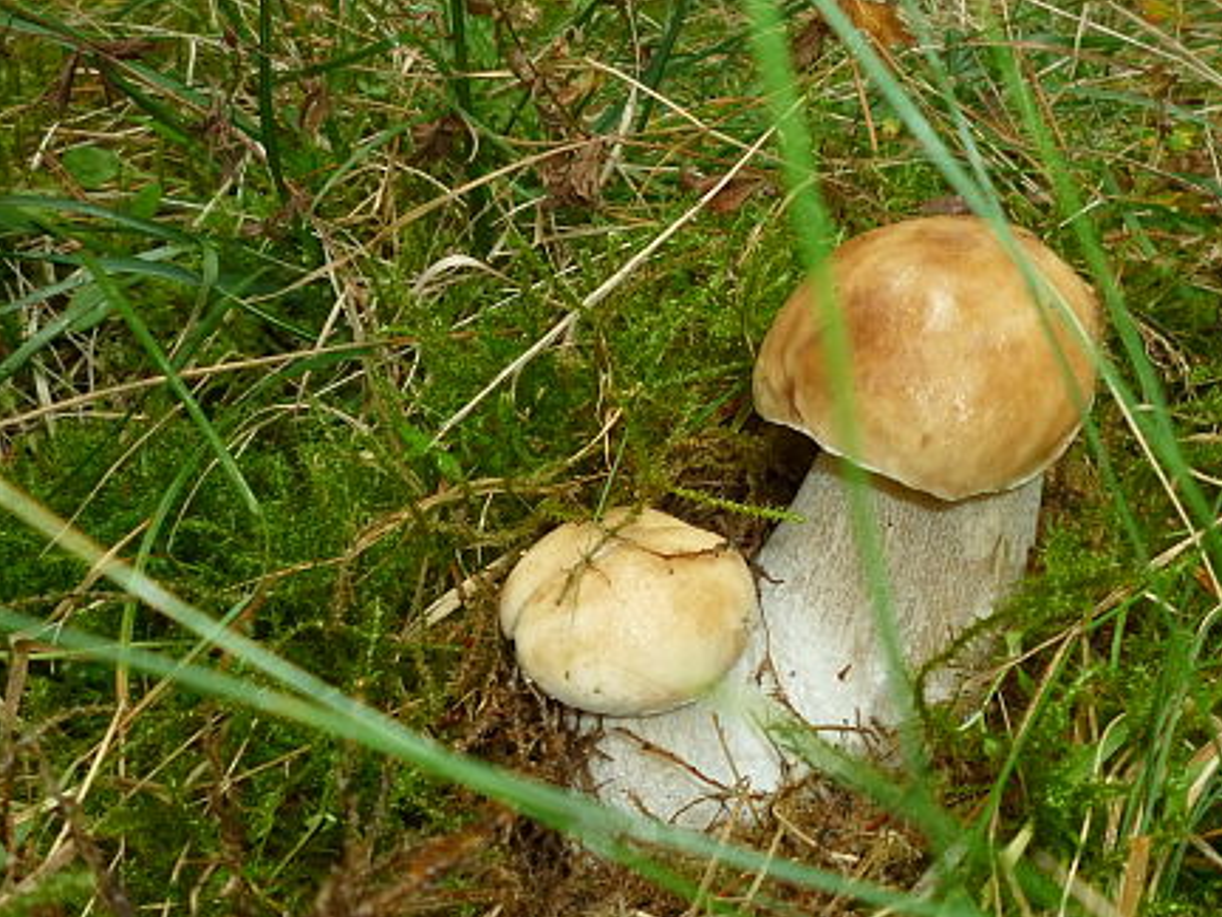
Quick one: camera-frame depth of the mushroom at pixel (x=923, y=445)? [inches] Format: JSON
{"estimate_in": 13.1}

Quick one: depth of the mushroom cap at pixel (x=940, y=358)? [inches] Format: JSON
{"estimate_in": 12.9}

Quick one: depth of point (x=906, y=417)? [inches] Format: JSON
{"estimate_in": 13.0}

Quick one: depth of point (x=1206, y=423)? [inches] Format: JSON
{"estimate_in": 17.0}

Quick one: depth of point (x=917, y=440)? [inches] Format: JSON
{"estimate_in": 13.0}

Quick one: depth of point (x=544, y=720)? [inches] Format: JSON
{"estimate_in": 14.7}

